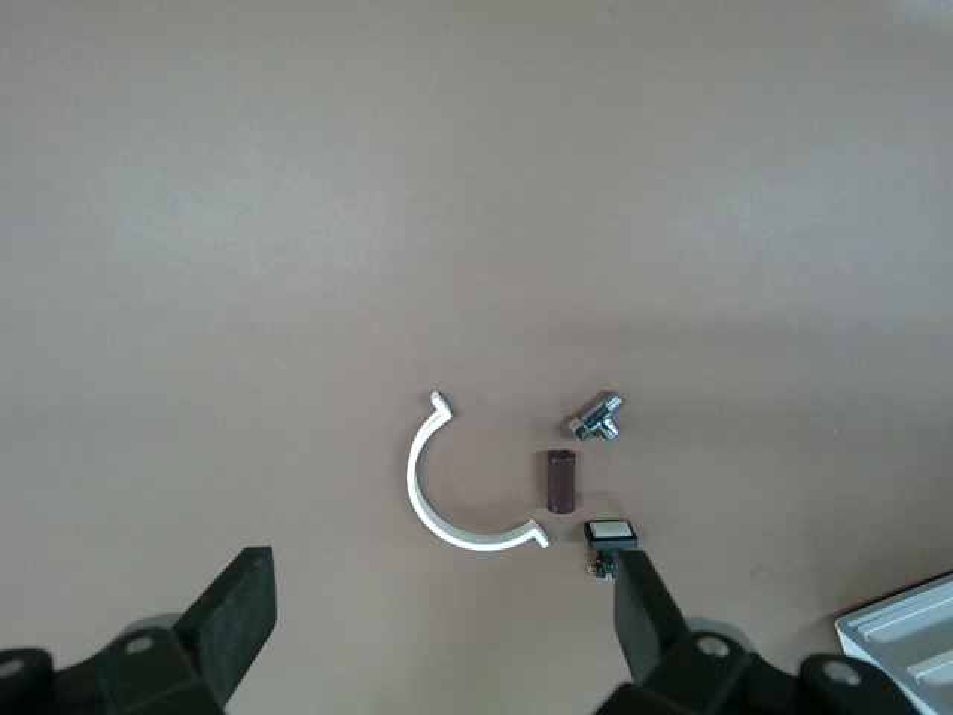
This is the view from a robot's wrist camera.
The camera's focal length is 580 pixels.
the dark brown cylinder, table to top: 2.1cm
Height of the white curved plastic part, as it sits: 2.0cm
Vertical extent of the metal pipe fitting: 1.8cm
